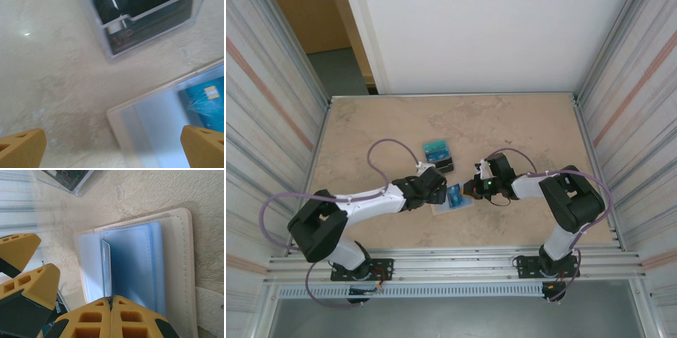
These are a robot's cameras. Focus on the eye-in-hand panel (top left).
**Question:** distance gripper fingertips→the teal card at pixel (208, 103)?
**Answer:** ~100 millimetres.

